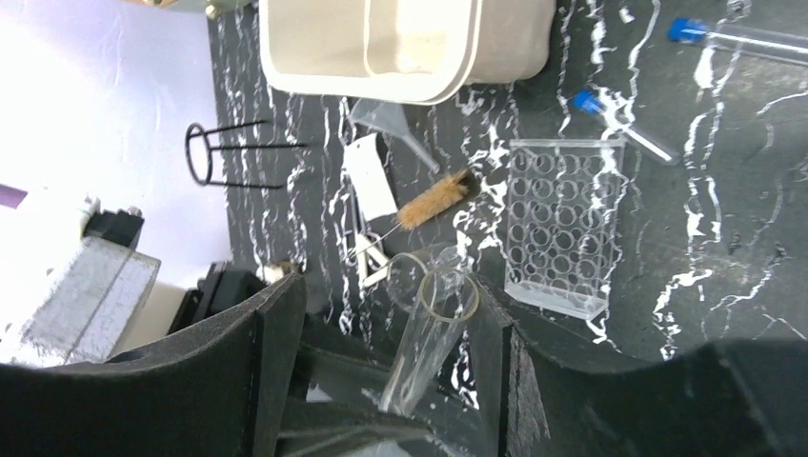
lateral correction for the funnel at (379, 114): Left.
sideways offset of the brush from fingertips: Right 5.1cm.
TCP to the funnel at (379, 114) along tool axis: 30.9cm.
the brush forward separation from fingertips along the approach axis: 20.2cm.
